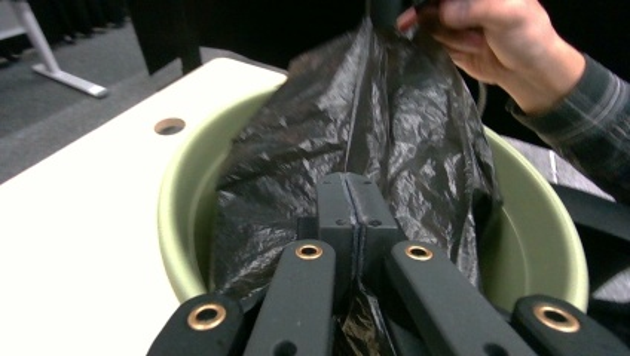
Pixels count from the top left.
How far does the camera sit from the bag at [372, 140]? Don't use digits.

Sixteen centimetres

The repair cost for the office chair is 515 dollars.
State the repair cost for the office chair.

The repair cost for the office chair is 515 dollars.

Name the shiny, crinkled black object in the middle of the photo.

It is a black plastic bag.

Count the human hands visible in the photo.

There is one human hand visible.

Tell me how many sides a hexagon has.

A hexagon has six sides.

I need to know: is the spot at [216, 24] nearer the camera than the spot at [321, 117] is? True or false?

False

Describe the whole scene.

A black gripper reaches toward a black plastic bag in a round, light green container, while a person's hand at the upper right is near the top of the bag. A white surface with a round hole is on the left, and a grey floor is visible behind it.

